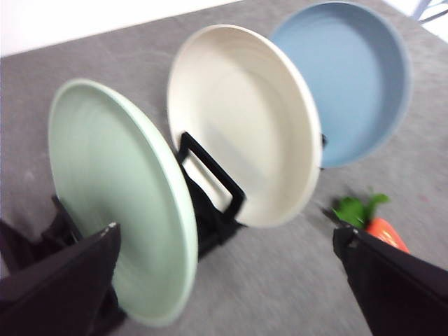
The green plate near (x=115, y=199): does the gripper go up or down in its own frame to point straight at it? down
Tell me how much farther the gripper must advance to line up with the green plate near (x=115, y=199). roughly 130 millimetres
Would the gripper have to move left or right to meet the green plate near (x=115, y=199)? left
